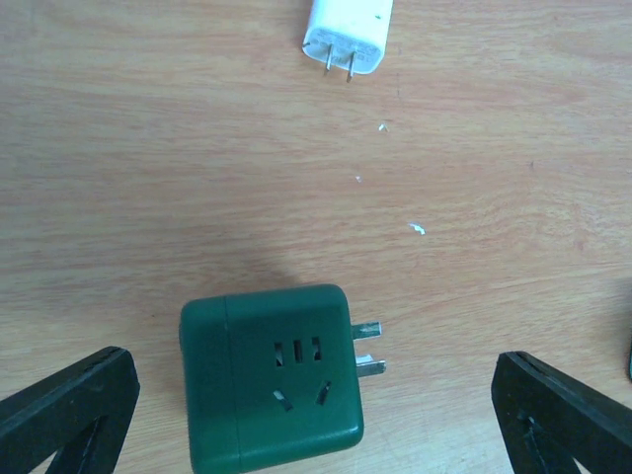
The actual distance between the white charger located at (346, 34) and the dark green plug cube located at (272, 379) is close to 165 mm.
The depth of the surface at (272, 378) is 125 mm.
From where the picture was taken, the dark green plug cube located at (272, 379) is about 125 mm away.
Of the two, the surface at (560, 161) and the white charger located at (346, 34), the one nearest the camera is the white charger located at (346, 34).
